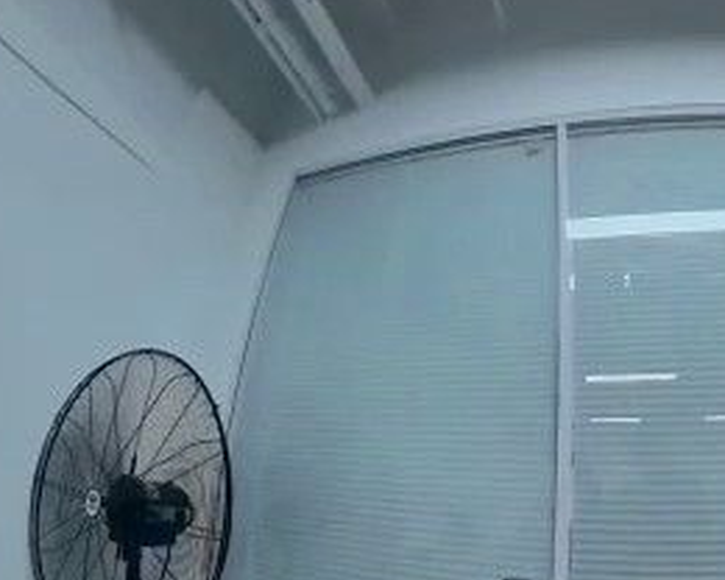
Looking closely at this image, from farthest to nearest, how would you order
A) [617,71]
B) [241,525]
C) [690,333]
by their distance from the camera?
[617,71] → [241,525] → [690,333]

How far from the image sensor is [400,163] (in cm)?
160.8

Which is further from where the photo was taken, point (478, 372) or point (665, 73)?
point (665, 73)

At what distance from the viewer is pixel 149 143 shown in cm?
155.8

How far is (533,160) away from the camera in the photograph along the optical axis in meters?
1.31

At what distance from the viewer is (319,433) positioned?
1.20 meters

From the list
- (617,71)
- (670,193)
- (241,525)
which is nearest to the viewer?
(670,193)

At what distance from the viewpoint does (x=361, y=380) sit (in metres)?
1.21

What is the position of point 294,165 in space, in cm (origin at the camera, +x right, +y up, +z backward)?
(-30.3, 53.6, -191.8)

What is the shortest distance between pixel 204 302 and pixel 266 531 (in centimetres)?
86.2

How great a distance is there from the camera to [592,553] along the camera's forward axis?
2.228ft

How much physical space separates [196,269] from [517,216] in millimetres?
1155

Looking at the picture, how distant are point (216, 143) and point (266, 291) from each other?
28.28 inches

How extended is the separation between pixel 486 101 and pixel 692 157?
30.71 inches

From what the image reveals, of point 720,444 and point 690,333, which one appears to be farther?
point 690,333

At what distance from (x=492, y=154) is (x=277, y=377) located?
3.371 ft

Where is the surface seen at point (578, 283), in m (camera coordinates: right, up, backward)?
(0.556, 0.036, -1.012)

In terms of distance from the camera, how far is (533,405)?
0.92 meters

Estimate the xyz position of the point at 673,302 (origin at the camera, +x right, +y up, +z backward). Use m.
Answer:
(0.752, 0.001, -0.856)

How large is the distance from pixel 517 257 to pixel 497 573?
84.1 cm

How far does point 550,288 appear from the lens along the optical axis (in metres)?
1.05

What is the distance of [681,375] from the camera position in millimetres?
765
